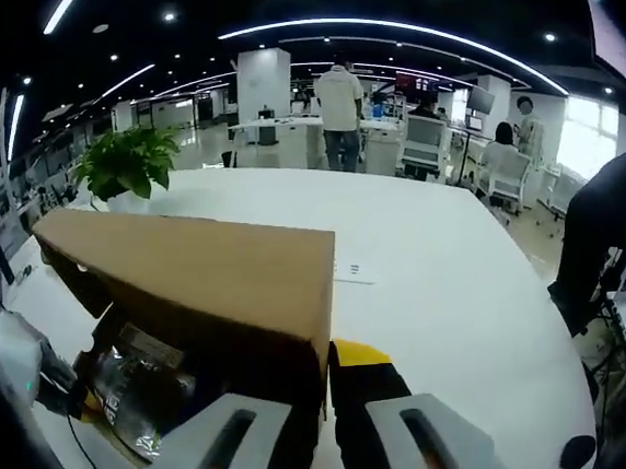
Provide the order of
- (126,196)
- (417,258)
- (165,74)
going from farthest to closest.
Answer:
1. (165,74)
2. (126,196)
3. (417,258)

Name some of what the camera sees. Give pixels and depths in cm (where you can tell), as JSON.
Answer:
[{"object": "raised lid", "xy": [205, 276]}, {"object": "white table", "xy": [444, 288], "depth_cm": 37.3}]

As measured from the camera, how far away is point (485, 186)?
2104 mm

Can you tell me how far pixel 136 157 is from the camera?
1.532 feet

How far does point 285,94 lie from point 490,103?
178.68 inches

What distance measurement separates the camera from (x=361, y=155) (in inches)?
117.29

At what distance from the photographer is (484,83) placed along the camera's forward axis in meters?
3.945

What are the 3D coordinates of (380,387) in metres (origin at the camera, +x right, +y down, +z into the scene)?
(0.023, 0.053, 0.064)

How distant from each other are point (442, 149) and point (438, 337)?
8.112ft

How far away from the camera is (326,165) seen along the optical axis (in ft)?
11.385

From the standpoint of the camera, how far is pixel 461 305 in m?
0.335

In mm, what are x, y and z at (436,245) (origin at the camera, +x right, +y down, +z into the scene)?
(289, 25, 488)

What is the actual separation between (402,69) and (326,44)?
7.301 feet

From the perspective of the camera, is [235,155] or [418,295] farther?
[235,155]

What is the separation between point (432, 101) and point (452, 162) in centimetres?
179.0

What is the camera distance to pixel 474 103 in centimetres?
219.6

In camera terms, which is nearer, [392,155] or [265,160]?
[392,155]

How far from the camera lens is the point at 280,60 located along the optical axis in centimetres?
441.1
